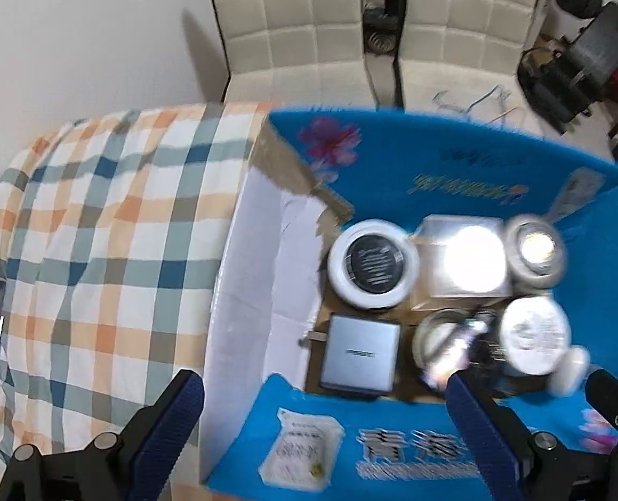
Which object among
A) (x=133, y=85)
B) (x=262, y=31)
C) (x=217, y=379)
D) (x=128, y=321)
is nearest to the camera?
(x=217, y=379)

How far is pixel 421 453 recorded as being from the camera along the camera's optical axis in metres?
0.18

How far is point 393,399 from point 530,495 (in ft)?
0.70

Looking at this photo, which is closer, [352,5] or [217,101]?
[352,5]

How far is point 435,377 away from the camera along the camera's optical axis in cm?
21.4

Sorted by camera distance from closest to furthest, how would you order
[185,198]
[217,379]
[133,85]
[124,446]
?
1. [124,446]
2. [217,379]
3. [185,198]
4. [133,85]

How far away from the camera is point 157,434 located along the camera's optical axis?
74 mm

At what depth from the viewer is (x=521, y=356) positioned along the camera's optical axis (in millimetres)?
211

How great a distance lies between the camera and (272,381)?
240 mm

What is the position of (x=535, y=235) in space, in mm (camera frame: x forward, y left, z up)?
(229, -191, 17)

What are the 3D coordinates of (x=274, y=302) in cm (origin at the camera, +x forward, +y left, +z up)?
(25.5, 2.7, -4.1)

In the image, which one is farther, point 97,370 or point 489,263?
point 97,370

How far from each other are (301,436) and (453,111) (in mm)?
846

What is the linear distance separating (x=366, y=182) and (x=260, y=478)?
23.4 cm

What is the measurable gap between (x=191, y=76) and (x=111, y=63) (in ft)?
1.34

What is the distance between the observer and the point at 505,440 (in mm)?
64

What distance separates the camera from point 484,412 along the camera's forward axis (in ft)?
0.25

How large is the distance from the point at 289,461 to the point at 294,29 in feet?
3.23

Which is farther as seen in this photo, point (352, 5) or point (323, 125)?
point (352, 5)

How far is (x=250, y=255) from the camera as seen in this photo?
219mm

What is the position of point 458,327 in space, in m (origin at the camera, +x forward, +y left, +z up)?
(0.233, -0.117, -0.059)

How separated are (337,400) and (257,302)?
10.5 centimetres

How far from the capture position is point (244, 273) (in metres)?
0.21
